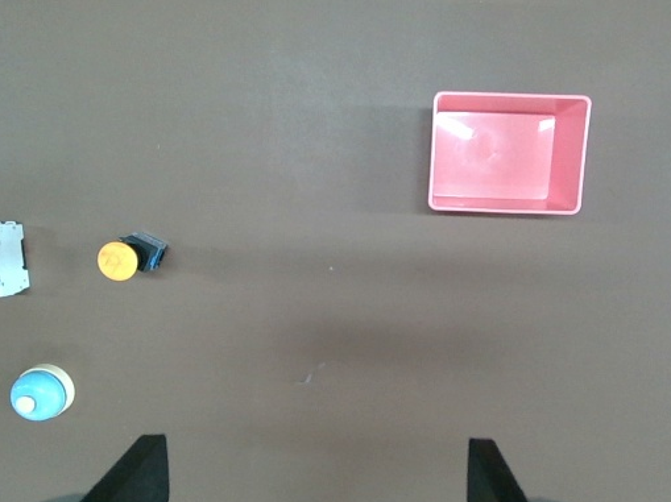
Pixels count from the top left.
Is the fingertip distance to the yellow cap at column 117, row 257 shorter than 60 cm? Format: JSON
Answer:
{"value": true}
